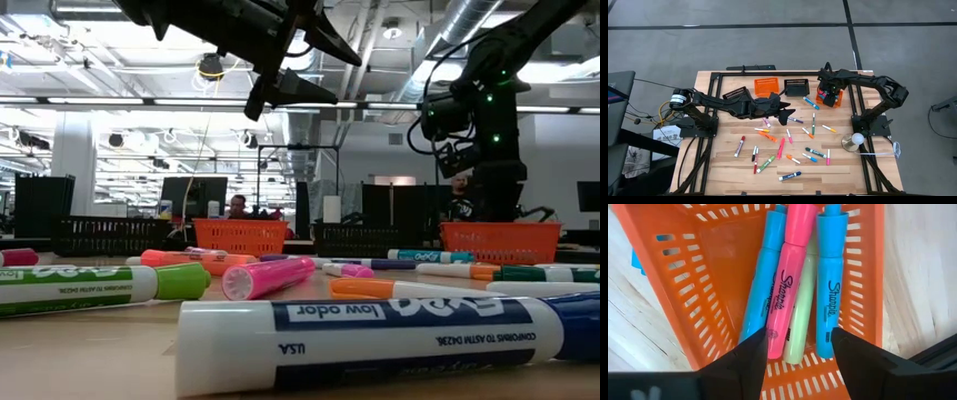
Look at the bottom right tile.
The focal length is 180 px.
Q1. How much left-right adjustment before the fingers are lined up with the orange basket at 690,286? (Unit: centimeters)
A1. Left 6.5 cm

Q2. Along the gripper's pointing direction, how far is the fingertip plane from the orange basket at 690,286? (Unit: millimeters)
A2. 5 mm

